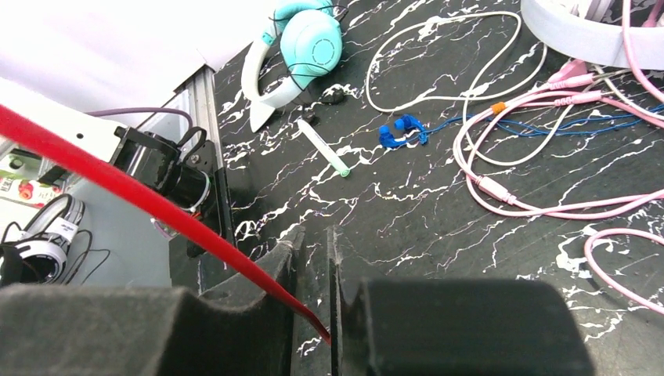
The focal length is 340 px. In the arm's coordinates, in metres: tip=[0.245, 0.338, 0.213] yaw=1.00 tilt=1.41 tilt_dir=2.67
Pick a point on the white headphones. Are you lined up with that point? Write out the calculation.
White headphones: at (563, 23)
Where the gripper would land if it went straight down: (434, 305)
Gap right in the picture ~ 0.153 m
Gap up in the picture ~ 0.189 m
Picture right, in the arm's axes = (cos(yaw), sin(yaw)) = (cos(1.00), sin(1.00)) = (0.540, 0.841)
Picture up, in the arm's axes = (-sin(yaw), cos(yaw)) = (-0.841, 0.540)
Move = gap right * picture right + gap up * picture up = 0.153 * (0.540, 0.841) + 0.189 * (-0.841, 0.540) = (-0.076, 0.231) m
Target = tip + move = (0.245, 0.338) + (-0.076, 0.231) = (0.169, 0.569) m
Distance to move = sqrt((-0.076)**2 + 0.231**2) = 0.243 m
Lined up (within 0.02 m)? 0.243 >= 0.02, so no
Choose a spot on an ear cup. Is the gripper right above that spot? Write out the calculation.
Ear cup: at (312, 45)
Where the gripper would land if it went straight down: (434, 305)
Gap right in the picture ~ -0.088 m
Gap up in the picture ~ 0.320 m
Picture right, in the arm's axes = (cos(yaw), sin(yaw)) = (cos(1.00), sin(1.00)) = (0.540, 0.841)
Picture up, in the arm's axes = (-sin(yaw), cos(yaw)) = (-0.841, 0.540)
Move = gap right * picture right + gap up * picture up = -0.088 * (0.540, 0.841) + 0.320 * (-0.841, 0.540) = (-0.317, 0.099) m
Target = tip + move = (0.245, 0.338) + (-0.317, 0.099) = (-0.072, 0.437) m
Distance to move = sqrt((-0.317)**2 + 0.099**2) = 0.332 m
Lined up (within 0.02 m)? 0.332 >= 0.02, so no
